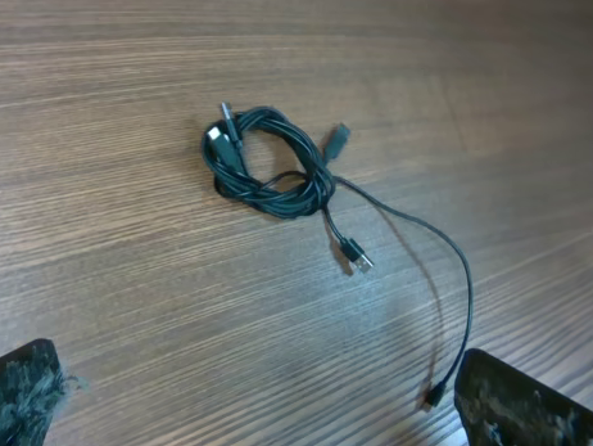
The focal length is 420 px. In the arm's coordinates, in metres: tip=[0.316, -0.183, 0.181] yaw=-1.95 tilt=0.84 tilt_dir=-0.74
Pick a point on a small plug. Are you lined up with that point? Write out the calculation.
Small plug: at (353, 251)
Going straight down, the gripper lands at: (147, 357)
Offset right in the picture ≈ 0.152 m
Offset up in the picture ≈ 0.082 m
Picture right, in the arm's axes = (cos(yaw), sin(yaw)) = (cos(-1.95), sin(-1.95)) = (-0.370, -0.929)
Picture up, in the arm's axes = (-sin(yaw), cos(yaw)) = (0.929, -0.370)
Move = offset right × picture right + offset up × picture up = 0.152 × (-0.370, -0.929) + 0.082 × (0.929, -0.370) = (0.020, -0.172) m
New position = tip + move = (0.316, -0.183) + (0.020, -0.172) = (0.336, -0.355) m
Distance to move = √(0.020² + (-0.172)²) = 0.173 m
Lined up (within 0.02 m)? 0.173 ≥ 0.02, so no
